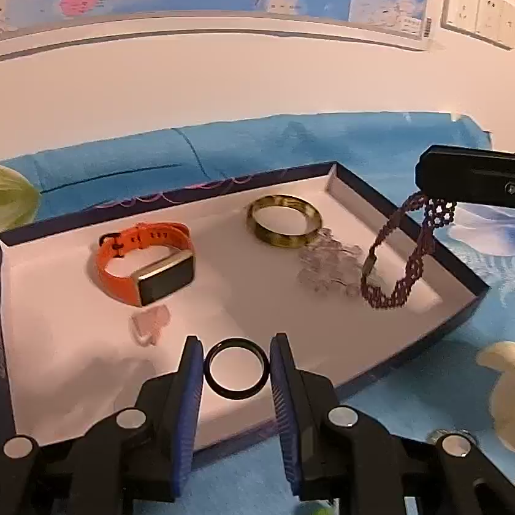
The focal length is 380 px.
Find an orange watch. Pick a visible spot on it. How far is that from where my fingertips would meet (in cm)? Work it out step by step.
Where the fingertips would meet: pixel (233, 348), depth ≈ 13.1 cm
Orange watch: pixel (164, 277), depth ≈ 22.4 cm
Forward = object depth - fingertip depth = 22.4 - 13.1 = 9.3 cm
Right of the fingertips ≈ -4.2 cm
Down from the fingertips ≈ -1.9 cm
Straight-line distance = √(forward² + right² + down²) = √(9.3² + (-4.2)² + (-1.9)²) = 10.4 cm
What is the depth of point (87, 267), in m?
0.248
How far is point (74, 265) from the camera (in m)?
0.247
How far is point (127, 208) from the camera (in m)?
0.267
